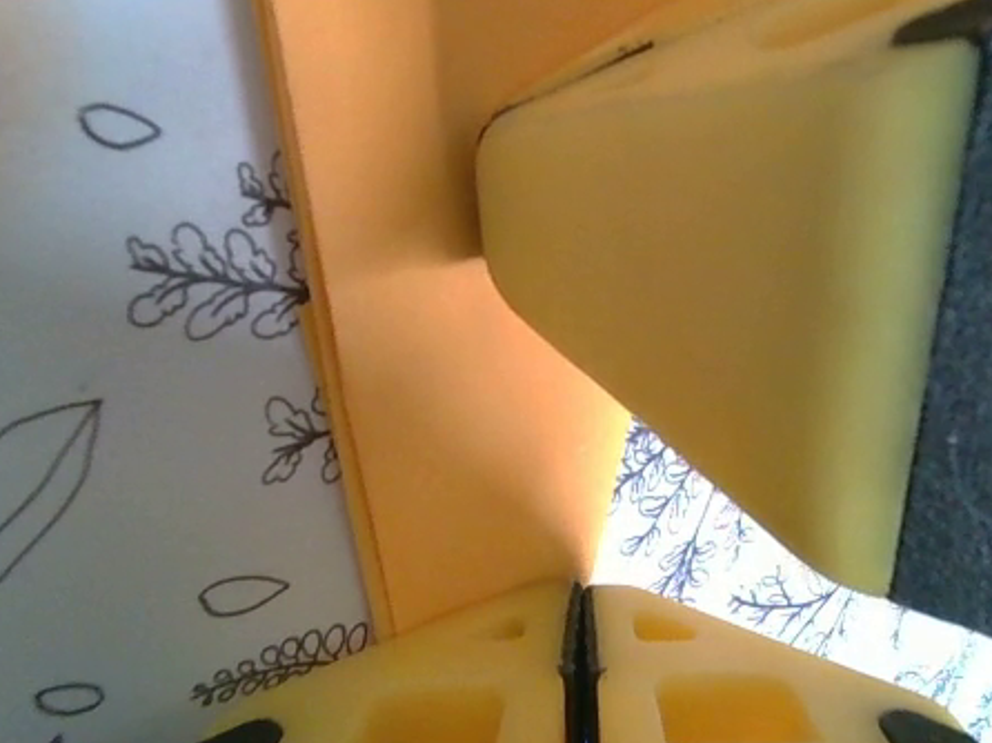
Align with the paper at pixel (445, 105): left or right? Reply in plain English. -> With the gripper as reference, the paper at pixel (445, 105) sits to the left.
